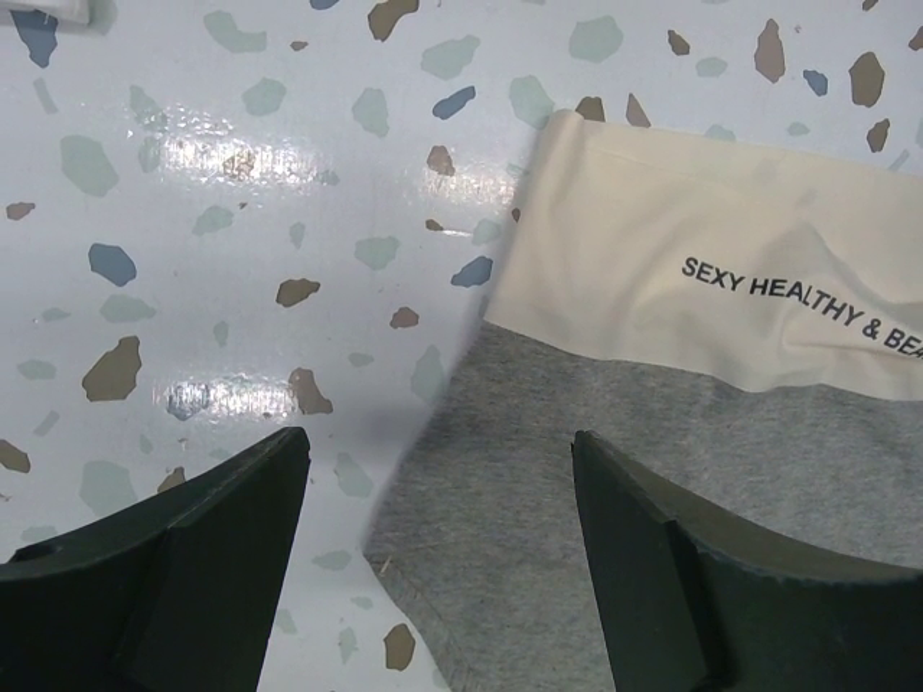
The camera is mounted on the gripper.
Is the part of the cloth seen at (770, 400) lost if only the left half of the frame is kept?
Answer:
yes
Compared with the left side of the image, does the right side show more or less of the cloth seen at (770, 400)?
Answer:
more
